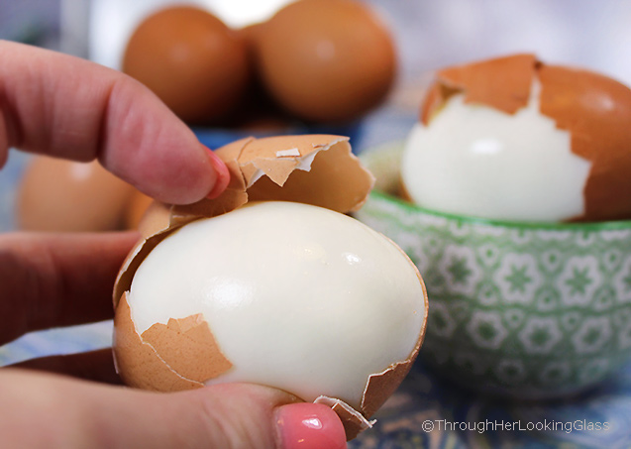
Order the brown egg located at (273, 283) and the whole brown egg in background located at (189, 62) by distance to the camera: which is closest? The brown egg.
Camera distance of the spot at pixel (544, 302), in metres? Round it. About 0.19 metres.
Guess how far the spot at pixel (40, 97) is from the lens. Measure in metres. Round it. About 0.17 metres.
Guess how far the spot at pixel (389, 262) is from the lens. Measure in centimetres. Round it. About 15 centimetres.
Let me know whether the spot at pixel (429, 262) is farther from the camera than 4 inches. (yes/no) Yes.
